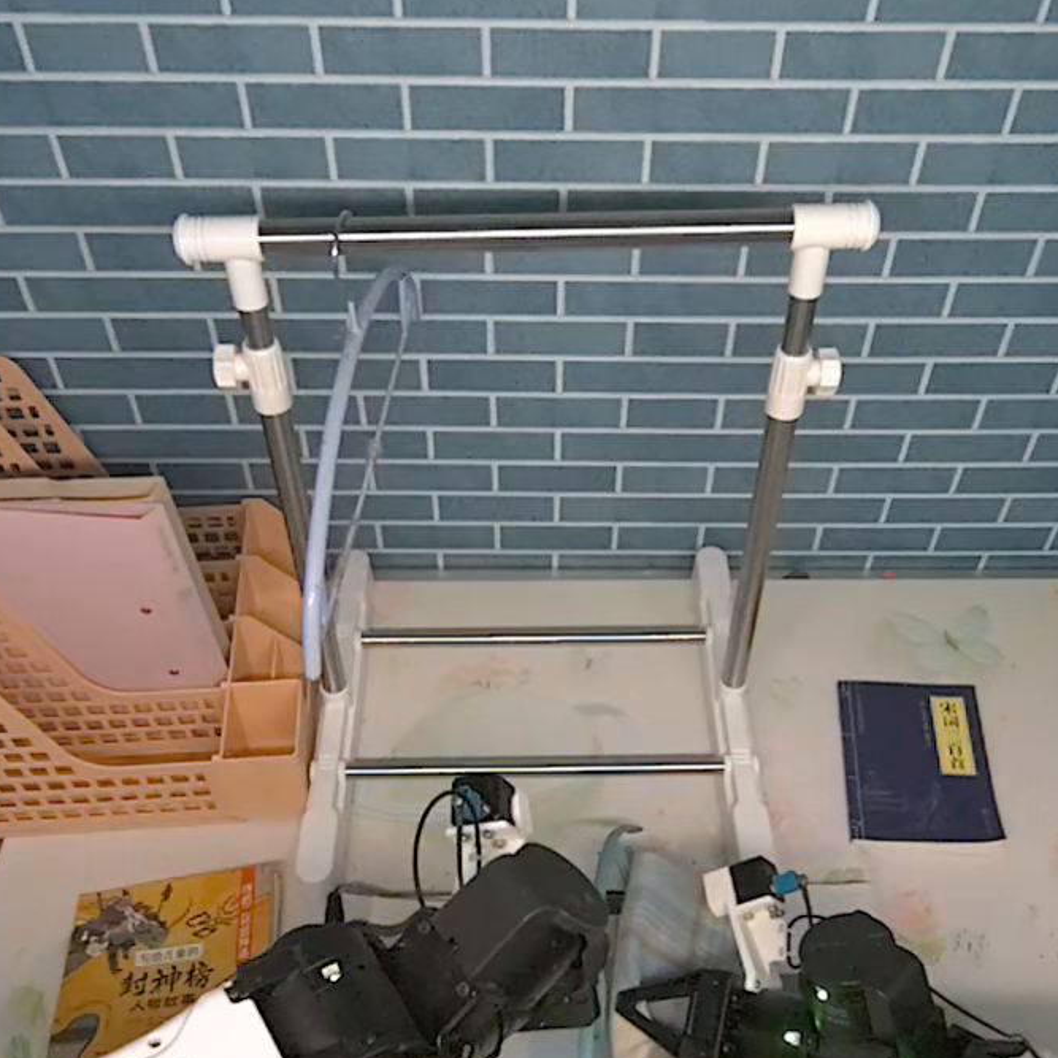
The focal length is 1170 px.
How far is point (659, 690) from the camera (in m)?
1.136
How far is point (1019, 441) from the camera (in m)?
1.145
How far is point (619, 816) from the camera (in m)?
1.048
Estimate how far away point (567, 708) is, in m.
1.135
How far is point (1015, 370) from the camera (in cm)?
107.5
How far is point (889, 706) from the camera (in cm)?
112.4
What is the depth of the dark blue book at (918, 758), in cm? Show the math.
Actual span ≈ 13.9 cm
Edge pixels: (843, 758), (993, 758)
Span in the image = 993 − 843 = 150 px
Distance = focal length × actual span / span in the image = 1170 × 13.9 / 150 = 108.4 cm
